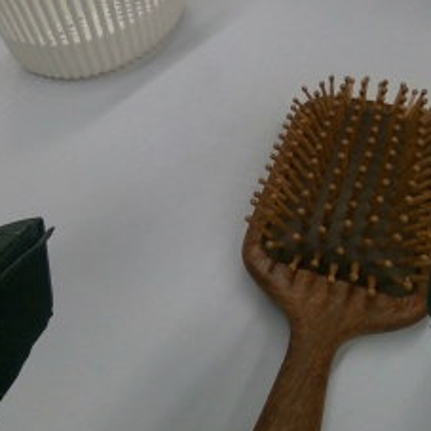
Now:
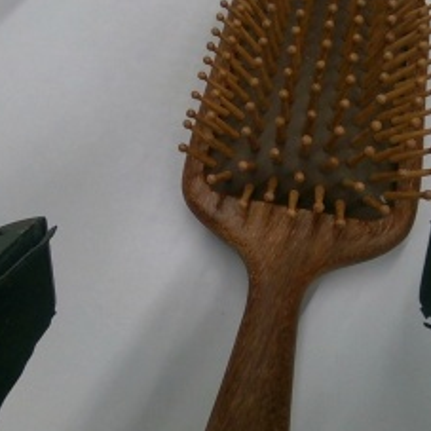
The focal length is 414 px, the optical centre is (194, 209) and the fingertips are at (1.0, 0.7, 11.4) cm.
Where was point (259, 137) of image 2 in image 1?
[309, 218]
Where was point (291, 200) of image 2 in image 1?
[331, 271]
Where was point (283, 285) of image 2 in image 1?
[320, 339]
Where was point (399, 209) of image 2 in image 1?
[421, 291]
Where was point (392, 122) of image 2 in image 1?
[418, 220]
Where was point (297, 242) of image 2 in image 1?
[333, 305]
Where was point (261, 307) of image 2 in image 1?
[300, 354]
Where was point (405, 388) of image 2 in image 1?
out of view
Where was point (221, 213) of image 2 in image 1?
[272, 275]
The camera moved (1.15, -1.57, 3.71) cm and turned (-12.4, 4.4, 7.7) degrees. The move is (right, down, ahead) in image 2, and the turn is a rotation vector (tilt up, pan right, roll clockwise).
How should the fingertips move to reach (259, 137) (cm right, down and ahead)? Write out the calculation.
In image 1: (309, 218)
Lens distortion: small
Without the rotation = (309, 218) rotated by (12.4, -4.4, -7.7) degrees = (272, 115)
Shift in y = 115 - 137 = -22 px
Pixels from centre = 115 - 209 = -94 px
Depth = (focal length * move down - pixels from centre * move ahead) / shift = (414 * (-1.57) - (-94) * 3.71) / (-22) = (-649.98 - (-348.74)) / (-22) = -301.24 / (-22) = 13.7 cm
Right of the camera = (x - centre x) * depth / focal length = (259 - 194) * 13.7 / 414 = 2.2 cm
Down from the camera = (y - centre y) * depth / focal length = (137 - 209) * 13.7 / 414 = -2.4 cm
From the fingertips = (right, down, depth) - fingertips = (2.2, -2.4, 13.7) - (1.0, 0.7, 11.4) = (1.2, -3.1, 2.3) cm
Would the fingertips close on that exact spot? no
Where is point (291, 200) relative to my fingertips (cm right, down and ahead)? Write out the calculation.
In image 1: (331, 271)
Lens distortion: small
Without the rotation = (331, 271) rotated by (12.4, -4.4, -7.7) degrees = (297, 164)
Shift in y = 164 - 200 = -36 px
Pixels from centre = 164 - 209 = -45 px
Depth = (focal length * move down - pixels from centre * move ahead) / shift = (414 * (-1.57) - (-45) * 3.71) / (-36) = (-649.98 - (-166.95)) / (-36) = -483.03 / (-36) = 13.4 cm
Right of the camera = (x - centre x) * depth / focal length = (291 - 194) * 13.4 / 414 = 3.1 cm
Down from the camera = (y - centre y) * depth / focal length = (200 - 209) * 13.4 / 414 = -0.3 cm
From the fingertips = (right, down, depth) - fingertips = (3.1, -0.3, 13.4) - (1.0, 0.7, 11.4) = (2.1, -1.0, 2.0) cm
Would the fingertips close on that exact spot? no
